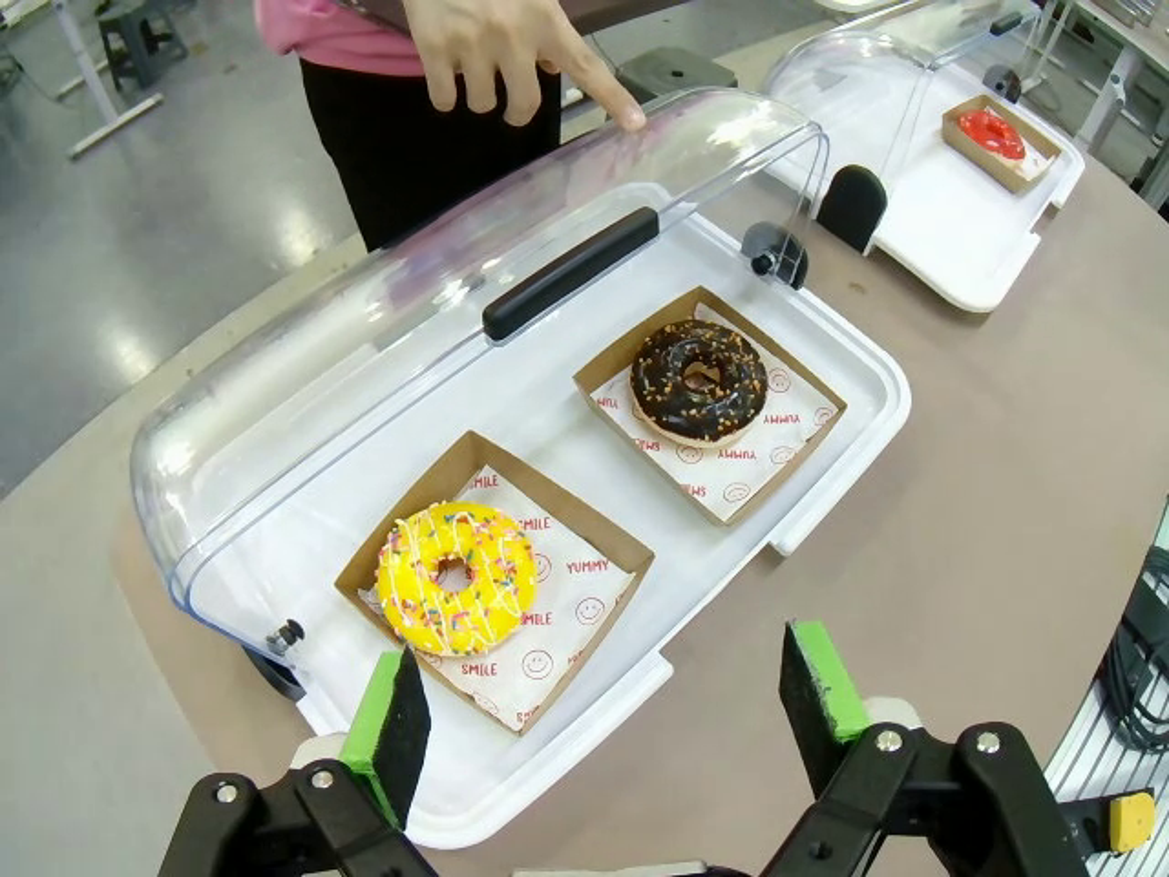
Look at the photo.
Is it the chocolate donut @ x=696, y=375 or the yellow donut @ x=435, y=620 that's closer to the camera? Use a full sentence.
Comparing the chocolate donut @ x=696, y=375 and the yellow donut @ x=435, y=620, the smaller distance from the camera belongs to the yellow donut.
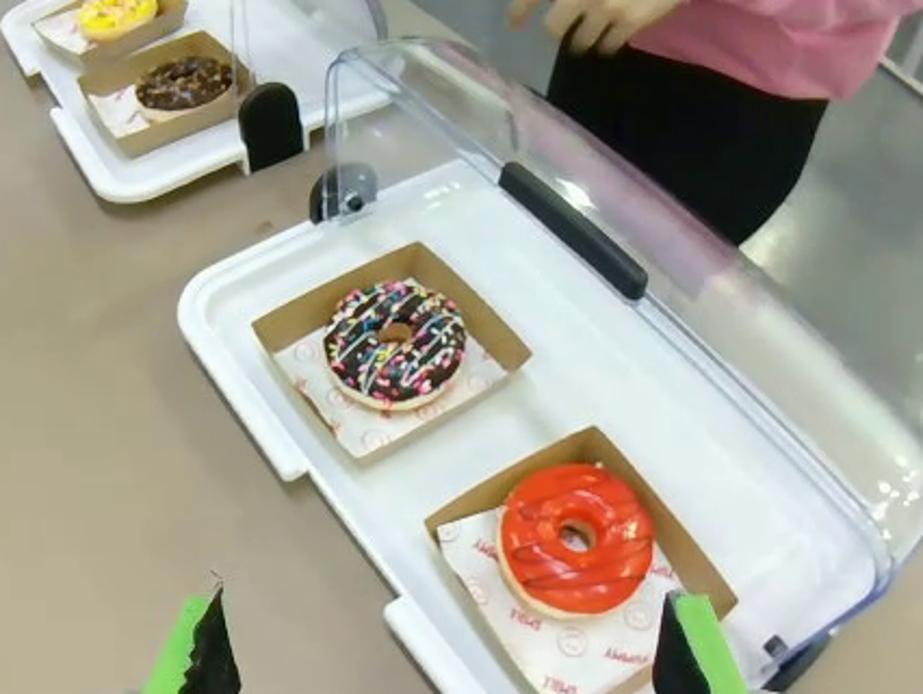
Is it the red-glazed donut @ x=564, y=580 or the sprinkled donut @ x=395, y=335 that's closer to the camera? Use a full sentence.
Comparing the red-glazed donut @ x=564, y=580 and the sprinkled donut @ x=395, y=335, the smaller distance from the camera belongs to the red-glazed donut.
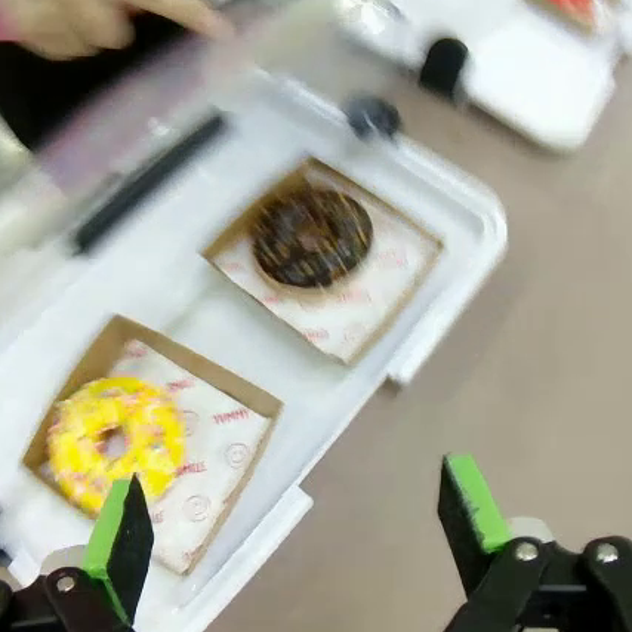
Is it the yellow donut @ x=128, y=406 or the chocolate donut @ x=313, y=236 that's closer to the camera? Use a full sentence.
Comparing the yellow donut @ x=128, y=406 and the chocolate donut @ x=313, y=236, the smaller distance from the camera belongs to the yellow donut.
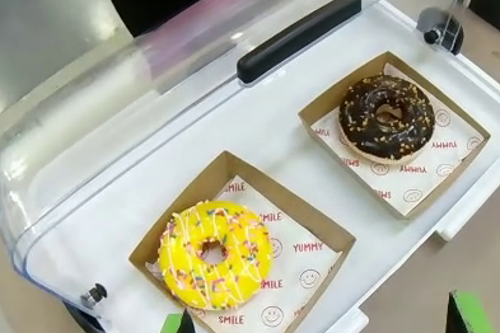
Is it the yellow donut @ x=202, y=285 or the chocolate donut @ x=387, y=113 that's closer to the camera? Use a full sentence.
Comparing the yellow donut @ x=202, y=285 and the chocolate donut @ x=387, y=113, the smaller distance from the camera belongs to the yellow donut.
